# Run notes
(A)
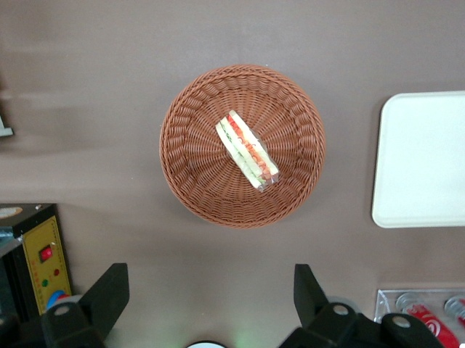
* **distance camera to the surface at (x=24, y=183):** 584 millimeters
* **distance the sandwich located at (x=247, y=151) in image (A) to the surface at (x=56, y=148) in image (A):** 393 millimeters
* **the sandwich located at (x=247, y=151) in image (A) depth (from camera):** 459 millimeters
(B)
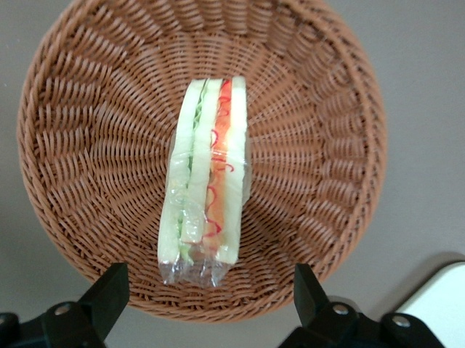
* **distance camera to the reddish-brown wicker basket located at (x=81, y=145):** 263 millimeters
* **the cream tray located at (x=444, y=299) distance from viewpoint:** 300 millimeters
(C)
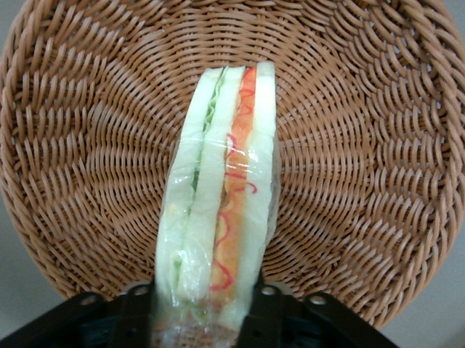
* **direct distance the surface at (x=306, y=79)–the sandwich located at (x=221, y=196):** 116 millimeters
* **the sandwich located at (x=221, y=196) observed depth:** 125 millimeters
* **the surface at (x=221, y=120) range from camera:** 144 millimeters
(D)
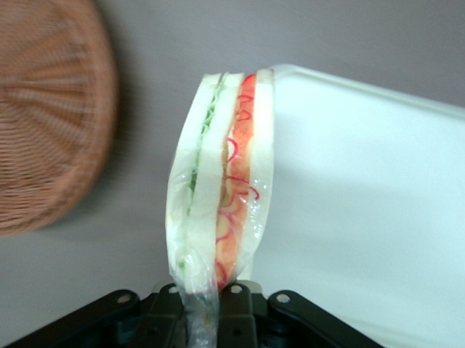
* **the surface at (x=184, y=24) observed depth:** 271 millimeters
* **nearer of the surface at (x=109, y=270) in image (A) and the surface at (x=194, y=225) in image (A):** the surface at (x=109, y=270) in image (A)
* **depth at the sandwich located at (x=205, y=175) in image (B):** 177 millimeters
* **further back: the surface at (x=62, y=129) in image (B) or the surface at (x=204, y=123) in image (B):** the surface at (x=62, y=129) in image (B)
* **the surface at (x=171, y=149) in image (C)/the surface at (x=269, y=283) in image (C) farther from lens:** the surface at (x=171, y=149) in image (C)
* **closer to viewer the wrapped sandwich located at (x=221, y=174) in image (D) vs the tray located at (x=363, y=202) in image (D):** the wrapped sandwich
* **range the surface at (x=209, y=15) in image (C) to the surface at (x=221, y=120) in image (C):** 94 millimeters
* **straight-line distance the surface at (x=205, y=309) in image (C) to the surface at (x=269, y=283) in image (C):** 31 millimeters
